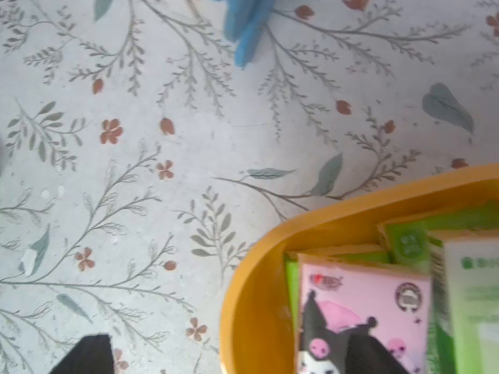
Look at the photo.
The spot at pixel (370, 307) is 61 millimeters above the tabletop.
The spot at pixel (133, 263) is 0 millimeters above the tabletop.
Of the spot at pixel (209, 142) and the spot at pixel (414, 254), the spot at pixel (209, 142) is lower.
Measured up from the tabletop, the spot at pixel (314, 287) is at 59 millimeters.
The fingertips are 123 millimeters off the tabletop.
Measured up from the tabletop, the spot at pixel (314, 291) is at 60 millimeters.
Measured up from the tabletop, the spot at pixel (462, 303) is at 60 millimeters.
